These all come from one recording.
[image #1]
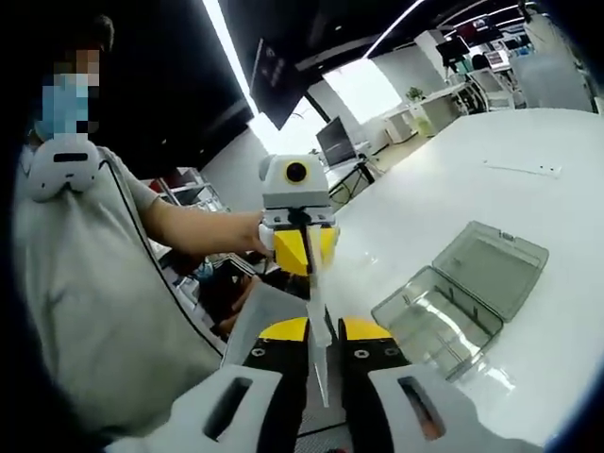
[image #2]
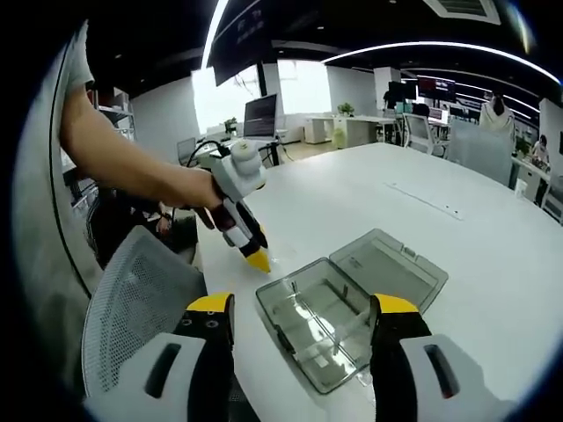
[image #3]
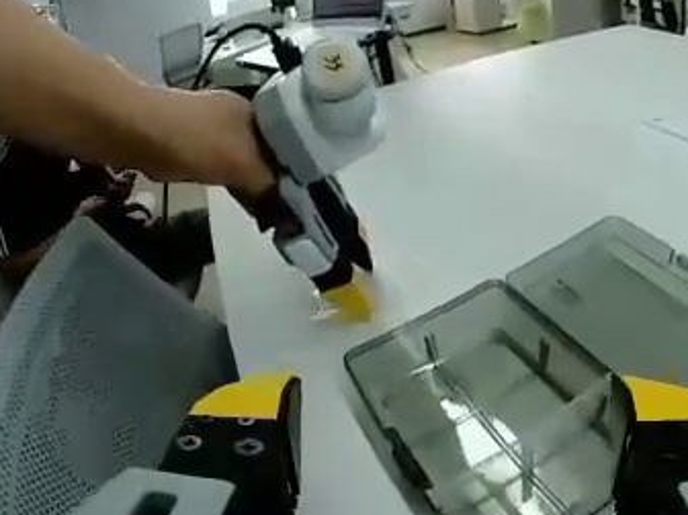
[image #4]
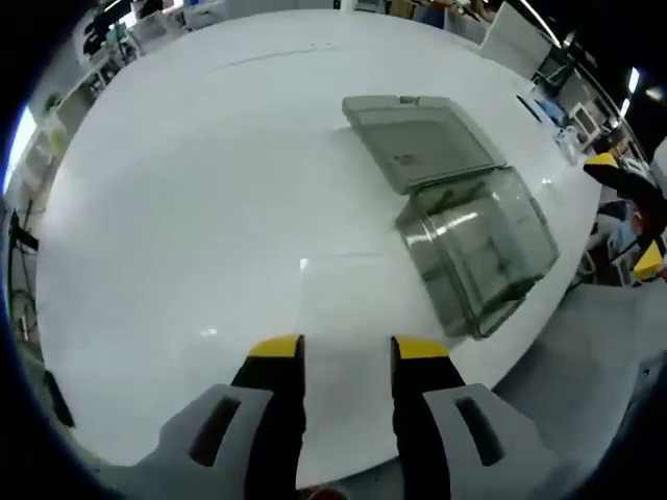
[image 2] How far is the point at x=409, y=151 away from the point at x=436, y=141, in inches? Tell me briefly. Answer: It's about 51.7 inches.
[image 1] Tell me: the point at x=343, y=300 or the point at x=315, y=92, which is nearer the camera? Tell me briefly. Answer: The point at x=343, y=300, I think.
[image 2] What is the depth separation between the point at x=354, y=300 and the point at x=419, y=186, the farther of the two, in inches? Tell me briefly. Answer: Approximately 11.7 inches.
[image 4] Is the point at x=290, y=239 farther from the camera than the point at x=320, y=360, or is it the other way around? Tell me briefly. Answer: The point at x=290, y=239, I'd say.
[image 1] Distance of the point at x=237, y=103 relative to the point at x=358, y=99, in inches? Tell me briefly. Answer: Approximately 110.1 inches.
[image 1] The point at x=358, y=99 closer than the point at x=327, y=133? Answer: no
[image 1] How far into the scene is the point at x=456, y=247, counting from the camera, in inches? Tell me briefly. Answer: Around 10.5 inches.
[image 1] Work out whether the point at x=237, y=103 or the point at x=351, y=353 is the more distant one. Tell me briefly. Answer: The point at x=237, y=103 is further.
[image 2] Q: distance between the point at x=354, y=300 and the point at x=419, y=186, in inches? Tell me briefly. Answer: The distance is about 19.6 inches.
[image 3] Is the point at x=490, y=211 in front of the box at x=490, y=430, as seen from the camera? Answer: no
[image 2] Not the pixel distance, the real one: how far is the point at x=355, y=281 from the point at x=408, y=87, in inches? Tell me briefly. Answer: Best guess: 170.5 inches.
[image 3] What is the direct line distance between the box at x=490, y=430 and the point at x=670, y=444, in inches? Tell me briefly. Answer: 7.4 inches or so.
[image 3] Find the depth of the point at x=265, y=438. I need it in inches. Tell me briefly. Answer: About 3.4 inches.
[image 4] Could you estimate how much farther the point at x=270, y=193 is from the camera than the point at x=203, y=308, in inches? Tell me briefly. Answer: The point at x=270, y=193 is farther by 1.6 inches.
